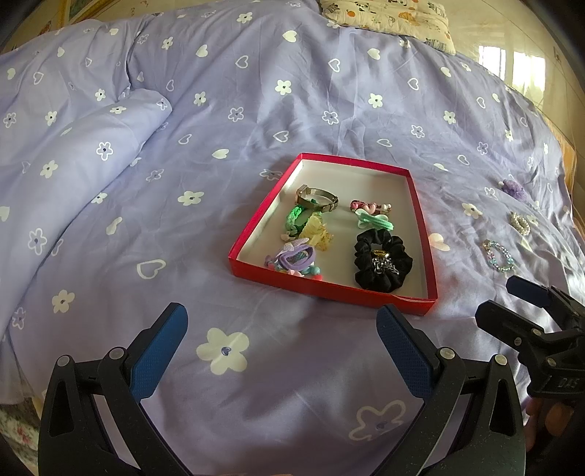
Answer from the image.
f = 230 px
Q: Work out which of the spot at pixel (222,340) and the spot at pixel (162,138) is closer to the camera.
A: the spot at pixel (222,340)
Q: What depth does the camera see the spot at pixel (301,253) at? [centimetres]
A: 23.2 centimeters
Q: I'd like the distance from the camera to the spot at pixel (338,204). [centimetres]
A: 32.6 centimeters
